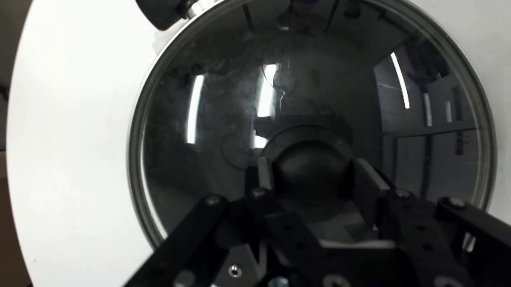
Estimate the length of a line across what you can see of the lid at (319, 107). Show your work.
Actual span ≈ 24.0 cm
Edges: (131, 129), (482, 89)
Apparent span = sqrt((482 - 131)^2 + (129 - 89)^2) = 353 px
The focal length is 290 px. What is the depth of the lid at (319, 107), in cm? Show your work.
Depth = focal length * actual span / apparent span = 290 * 24.0 / 353 = 19.7 cm
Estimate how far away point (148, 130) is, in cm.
21.6
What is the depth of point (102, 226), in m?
0.371
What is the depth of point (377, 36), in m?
0.199
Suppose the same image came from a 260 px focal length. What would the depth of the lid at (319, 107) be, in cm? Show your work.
Depth = focal length * actual span / apparent span = 260 * 24.0 / 353 = 17.7 cm
